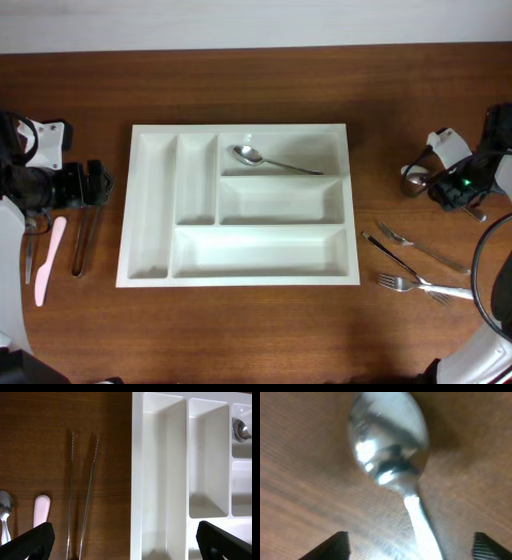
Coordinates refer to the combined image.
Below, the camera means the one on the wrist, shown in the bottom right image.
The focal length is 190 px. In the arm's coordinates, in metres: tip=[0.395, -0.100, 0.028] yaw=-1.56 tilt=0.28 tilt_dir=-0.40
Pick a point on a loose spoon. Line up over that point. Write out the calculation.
Loose spoon: at (389, 434)
Going straight down, the gripper lands at: (402, 512)
Error right in the picture ≈ -0.008 m
Error up in the picture ≈ 0.051 m
Picture right, in the arm's axes = (cos(yaw), sin(yaw)) = (cos(-1.56), sin(-1.56)) = (0.011, -1.000)
Picture up, in the arm's axes = (-sin(yaw), cos(yaw)) = (1.000, 0.011)
Move = error right × picture right + error up × picture up = -0.008 × (0.011, -1.000) + 0.051 × (1.000, 0.011) = (0.051, 0.009) m
New position = tip + move = (0.395, -0.100) + (0.051, 0.009) = (0.446, -0.091) m
Length of the move = √(0.051² + 0.009²) = 0.052 m
Already lined up (within 0.02 m)? 0.052 ≥ 0.02, so no
